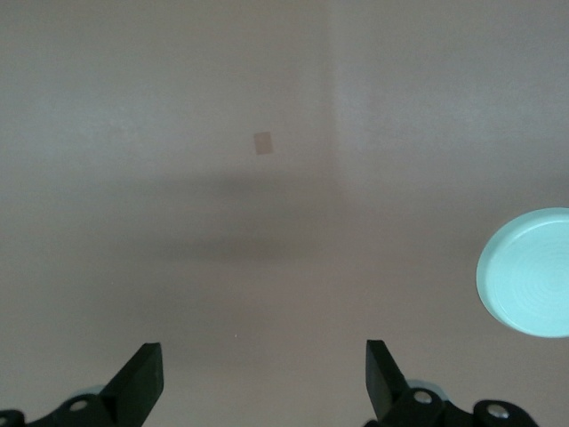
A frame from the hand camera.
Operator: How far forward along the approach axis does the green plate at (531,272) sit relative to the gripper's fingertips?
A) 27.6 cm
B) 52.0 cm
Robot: A
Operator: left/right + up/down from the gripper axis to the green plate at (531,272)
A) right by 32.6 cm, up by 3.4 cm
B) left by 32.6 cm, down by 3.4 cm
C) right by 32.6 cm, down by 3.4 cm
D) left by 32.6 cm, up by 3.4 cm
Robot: C
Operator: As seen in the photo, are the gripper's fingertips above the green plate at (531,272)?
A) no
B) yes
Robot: A
